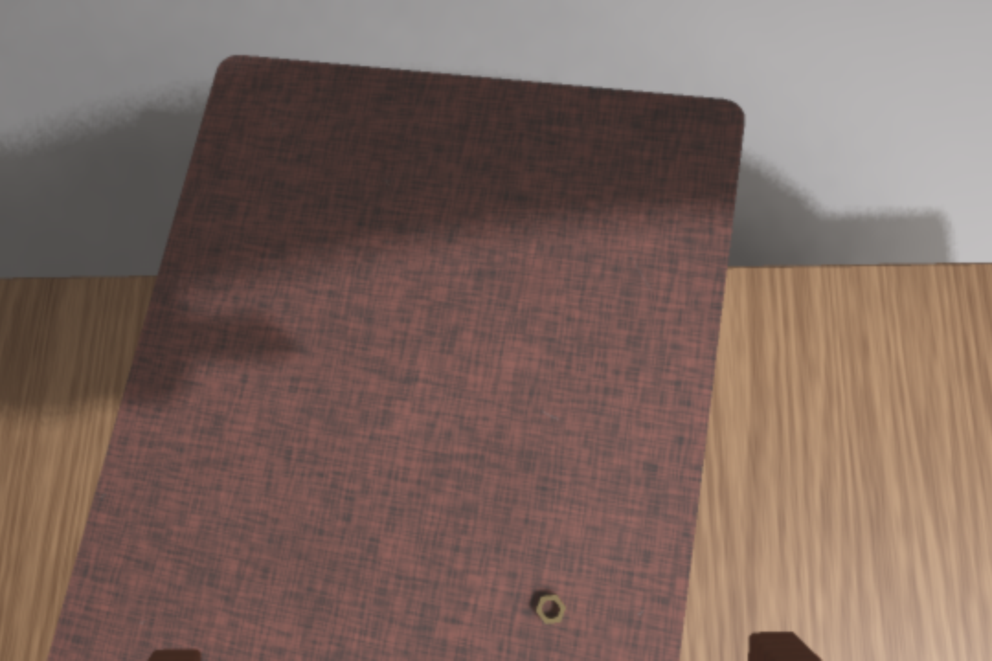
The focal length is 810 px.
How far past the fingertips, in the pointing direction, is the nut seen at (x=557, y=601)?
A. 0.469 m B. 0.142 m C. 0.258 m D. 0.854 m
C. 0.258 m
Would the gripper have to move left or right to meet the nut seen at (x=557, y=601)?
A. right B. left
A. right
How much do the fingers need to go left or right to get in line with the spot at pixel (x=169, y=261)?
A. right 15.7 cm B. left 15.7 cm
B. left 15.7 cm
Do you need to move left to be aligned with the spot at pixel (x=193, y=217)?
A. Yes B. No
A. Yes
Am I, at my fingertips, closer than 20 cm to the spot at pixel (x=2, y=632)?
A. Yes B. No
B. No
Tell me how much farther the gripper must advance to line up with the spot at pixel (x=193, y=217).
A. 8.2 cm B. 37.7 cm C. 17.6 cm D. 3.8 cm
B. 37.7 cm
